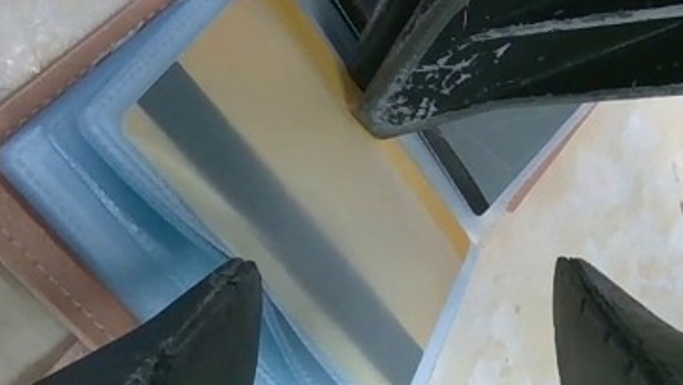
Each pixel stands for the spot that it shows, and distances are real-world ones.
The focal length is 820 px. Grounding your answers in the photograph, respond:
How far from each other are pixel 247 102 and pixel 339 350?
0.055 meters

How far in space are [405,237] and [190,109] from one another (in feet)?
0.202

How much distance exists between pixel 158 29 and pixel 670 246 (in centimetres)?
20.0

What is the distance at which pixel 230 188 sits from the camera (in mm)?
158

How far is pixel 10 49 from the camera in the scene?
0.494 feet

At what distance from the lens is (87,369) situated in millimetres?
96

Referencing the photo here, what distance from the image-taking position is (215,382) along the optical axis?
0.115 meters

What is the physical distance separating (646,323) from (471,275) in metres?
0.109

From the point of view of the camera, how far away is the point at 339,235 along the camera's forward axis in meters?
0.176

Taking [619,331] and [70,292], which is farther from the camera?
[70,292]

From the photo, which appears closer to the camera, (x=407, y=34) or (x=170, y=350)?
(x=170, y=350)

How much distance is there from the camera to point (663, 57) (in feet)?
0.521

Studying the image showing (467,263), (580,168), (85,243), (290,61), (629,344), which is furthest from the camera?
(580,168)

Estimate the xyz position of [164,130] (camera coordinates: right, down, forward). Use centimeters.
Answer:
(-3.2, -1.1, 15.1)

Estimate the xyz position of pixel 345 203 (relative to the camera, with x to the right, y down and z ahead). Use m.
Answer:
(0.001, 0.002, 0.178)

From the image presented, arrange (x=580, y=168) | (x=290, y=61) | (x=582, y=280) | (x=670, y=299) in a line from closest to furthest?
(x=582, y=280) → (x=290, y=61) → (x=580, y=168) → (x=670, y=299)

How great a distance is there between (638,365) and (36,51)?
11.8 cm

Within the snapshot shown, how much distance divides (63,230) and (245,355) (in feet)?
0.140

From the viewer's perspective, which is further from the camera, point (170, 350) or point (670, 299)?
point (670, 299)

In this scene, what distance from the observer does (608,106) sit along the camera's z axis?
256mm

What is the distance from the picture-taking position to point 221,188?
0.515 ft

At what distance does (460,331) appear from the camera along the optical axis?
0.218 metres

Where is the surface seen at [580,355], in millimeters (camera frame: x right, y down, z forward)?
(37, 25, 122)
